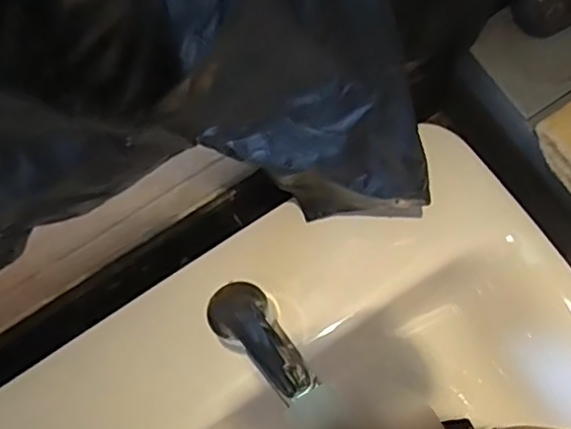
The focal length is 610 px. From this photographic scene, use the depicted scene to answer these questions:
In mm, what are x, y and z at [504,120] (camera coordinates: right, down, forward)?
(217, -93, 595)

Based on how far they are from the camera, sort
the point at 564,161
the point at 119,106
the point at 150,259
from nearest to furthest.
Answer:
the point at 119,106 < the point at 564,161 < the point at 150,259

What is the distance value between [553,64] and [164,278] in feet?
1.417

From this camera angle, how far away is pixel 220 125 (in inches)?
17.98

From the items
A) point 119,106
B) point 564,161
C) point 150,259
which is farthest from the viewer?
point 150,259

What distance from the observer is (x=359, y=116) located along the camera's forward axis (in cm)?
43.6

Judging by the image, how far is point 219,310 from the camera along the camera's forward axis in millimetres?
464

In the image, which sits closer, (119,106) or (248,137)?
(119,106)

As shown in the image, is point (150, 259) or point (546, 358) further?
point (150, 259)

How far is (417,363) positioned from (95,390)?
31.1cm

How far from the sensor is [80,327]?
616 millimetres

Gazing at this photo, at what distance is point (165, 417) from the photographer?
0.583 metres

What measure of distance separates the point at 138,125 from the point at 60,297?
10.07 inches

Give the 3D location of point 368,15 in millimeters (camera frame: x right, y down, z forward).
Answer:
(48, -109, 353)

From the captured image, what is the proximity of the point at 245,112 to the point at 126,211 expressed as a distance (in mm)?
165

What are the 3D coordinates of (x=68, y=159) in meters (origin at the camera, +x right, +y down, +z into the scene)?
(-0.117, -0.028, 0.373)

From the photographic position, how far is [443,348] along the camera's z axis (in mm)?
604

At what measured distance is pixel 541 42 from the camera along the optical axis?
58.9cm

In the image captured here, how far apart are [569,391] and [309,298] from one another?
26.9 centimetres

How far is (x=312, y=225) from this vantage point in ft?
1.917

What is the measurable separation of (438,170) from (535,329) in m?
0.182

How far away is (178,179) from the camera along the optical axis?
0.565 meters

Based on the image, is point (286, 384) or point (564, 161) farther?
point (564, 161)
